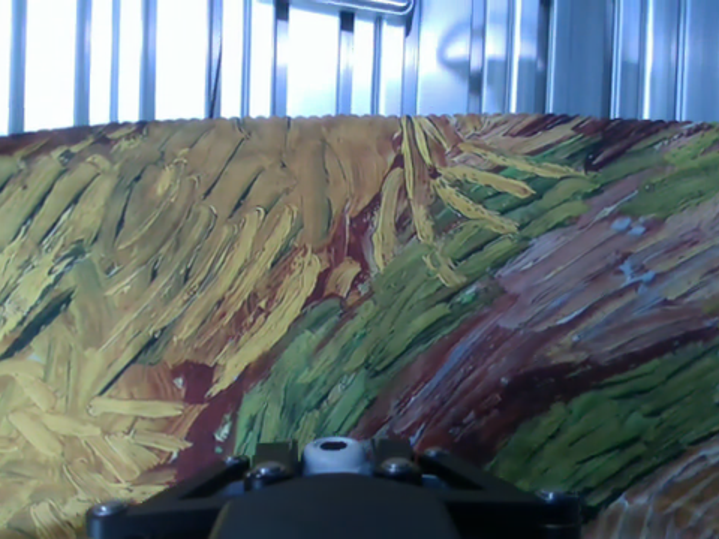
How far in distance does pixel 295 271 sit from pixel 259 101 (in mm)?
106

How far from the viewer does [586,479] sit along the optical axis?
1.375 ft

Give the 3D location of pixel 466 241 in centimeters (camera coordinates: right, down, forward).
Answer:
(6.5, -1.7, 41.4)

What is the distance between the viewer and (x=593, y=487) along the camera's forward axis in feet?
1.38

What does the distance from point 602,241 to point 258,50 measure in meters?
0.24

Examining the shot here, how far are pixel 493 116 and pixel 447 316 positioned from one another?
125mm

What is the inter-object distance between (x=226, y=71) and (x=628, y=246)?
10.47 inches

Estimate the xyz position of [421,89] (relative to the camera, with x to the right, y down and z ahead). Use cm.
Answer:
(3.8, -11.0, 41.3)

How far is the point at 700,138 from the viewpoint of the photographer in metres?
0.41

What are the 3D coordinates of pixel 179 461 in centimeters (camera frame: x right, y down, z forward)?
(-11.1, 11.8, 41.5)

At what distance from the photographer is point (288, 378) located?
0.41m

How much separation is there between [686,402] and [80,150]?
1.299 feet

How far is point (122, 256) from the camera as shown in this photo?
0.41m

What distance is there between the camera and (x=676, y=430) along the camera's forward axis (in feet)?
1.37

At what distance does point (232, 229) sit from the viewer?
411mm

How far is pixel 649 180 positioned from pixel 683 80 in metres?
0.07

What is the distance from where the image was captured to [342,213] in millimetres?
413

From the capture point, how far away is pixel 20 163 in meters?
0.40
